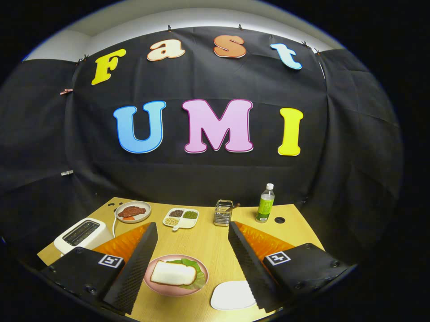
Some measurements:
Operator: Between the greens at x=196, y=271 and the toaster at x=82, y=235, how far is it? No need to be exact. Spell it out.
Robot: thirty-nine centimetres
Operator: Between the point at x=134, y=149 and the point at x=87, y=124, how far is it? No need to be exact. Spell it out.
Robot: forty-six centimetres
Operator: Between the point at x=94, y=244 and the point at x=217, y=134, how far is it? No need to be exact. Spell it out.
Robot: seventy-four centimetres
Operator: Between the point at x=261, y=90 and the point at x=225, y=76, how far is it? No need to be exact. Spell it out.
Robot: twenty centimetres
